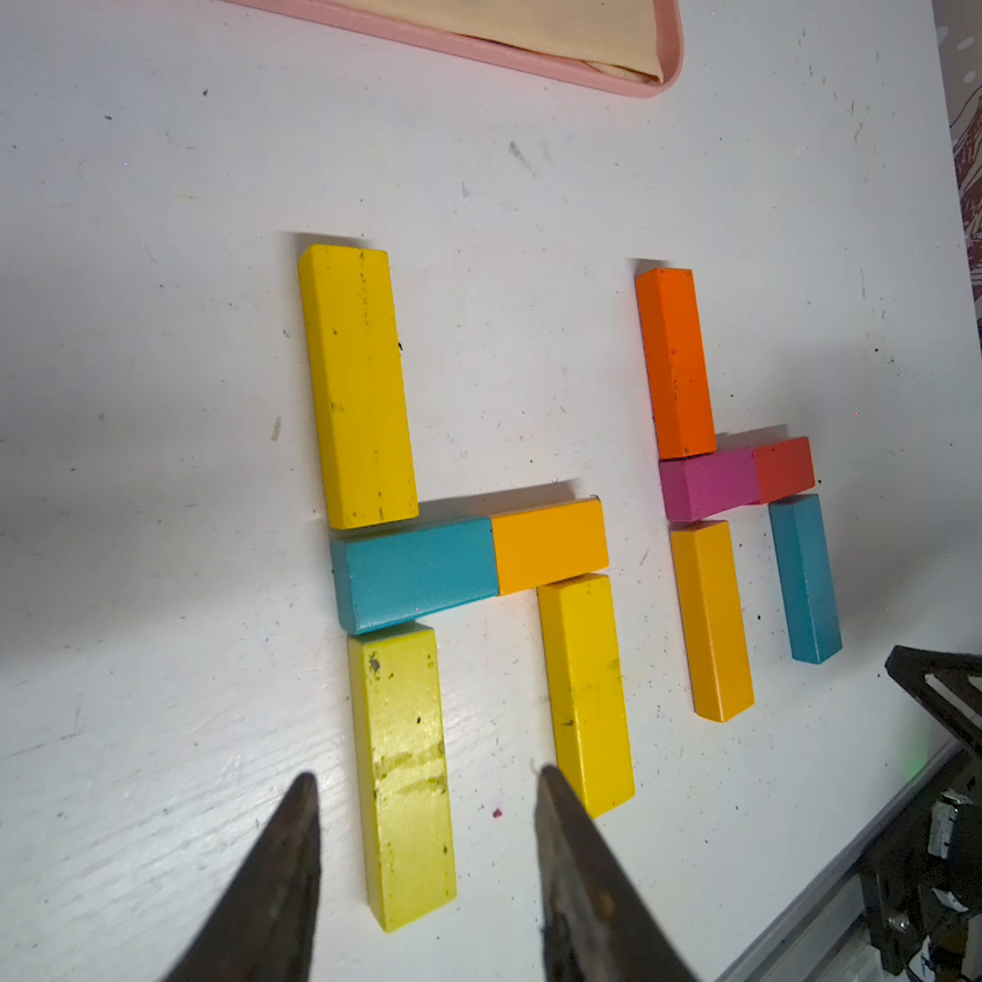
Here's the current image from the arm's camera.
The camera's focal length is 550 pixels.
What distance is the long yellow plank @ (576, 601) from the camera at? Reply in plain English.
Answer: The depth of the long yellow plank @ (576, 601) is 229 mm.
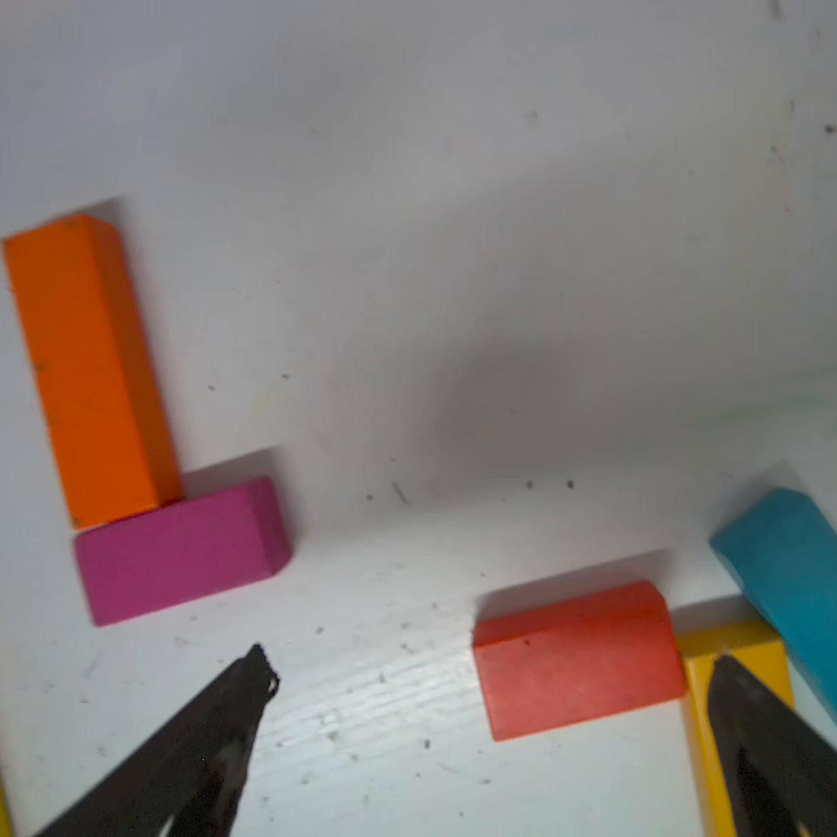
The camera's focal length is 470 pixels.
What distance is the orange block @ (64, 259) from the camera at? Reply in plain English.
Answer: The depth of the orange block @ (64, 259) is 147 mm.
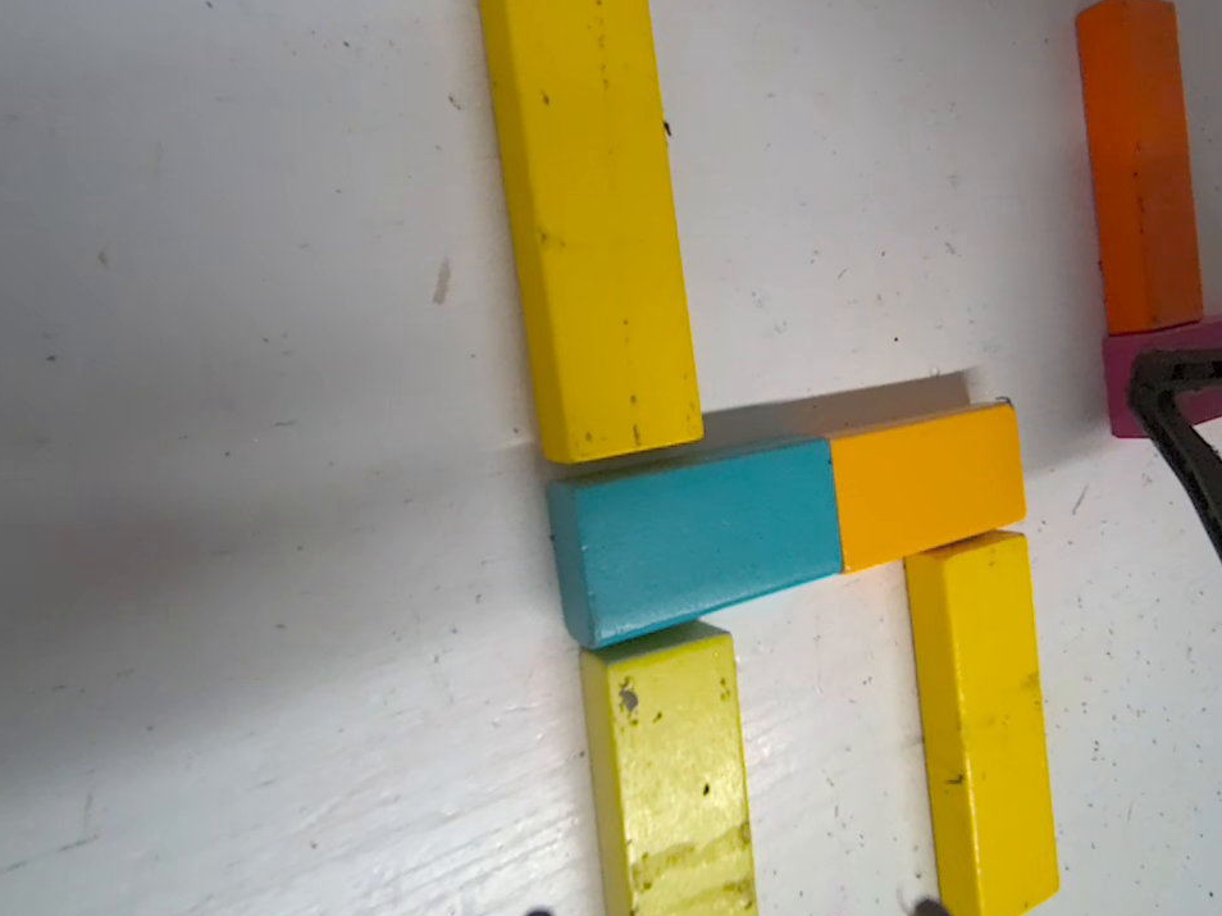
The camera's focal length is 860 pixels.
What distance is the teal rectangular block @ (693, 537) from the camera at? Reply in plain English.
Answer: The depth of the teal rectangular block @ (693, 537) is 171 mm.
